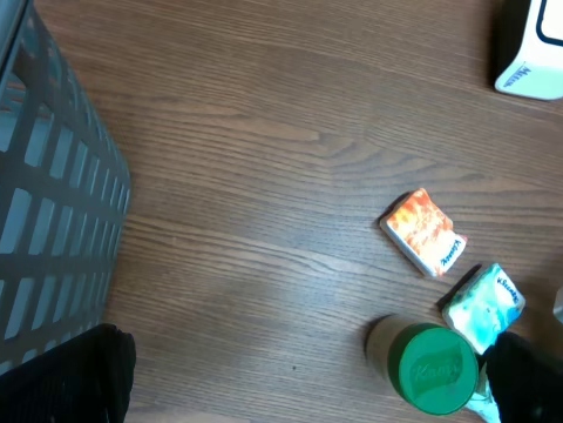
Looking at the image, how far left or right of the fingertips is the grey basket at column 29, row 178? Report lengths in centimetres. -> Approximately 11.4 centimetres left.
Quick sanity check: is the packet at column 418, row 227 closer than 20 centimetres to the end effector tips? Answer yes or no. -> No
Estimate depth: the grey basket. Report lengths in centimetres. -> It's 15.6 centimetres away.
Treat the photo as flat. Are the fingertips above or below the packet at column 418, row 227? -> In the photo, the fingertips are below the packet at column 418, row 227.
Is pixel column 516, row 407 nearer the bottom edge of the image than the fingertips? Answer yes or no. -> Yes.
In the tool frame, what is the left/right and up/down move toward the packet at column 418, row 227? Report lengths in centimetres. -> Shift 10.7 centimetres right and 10.1 centimetres down.
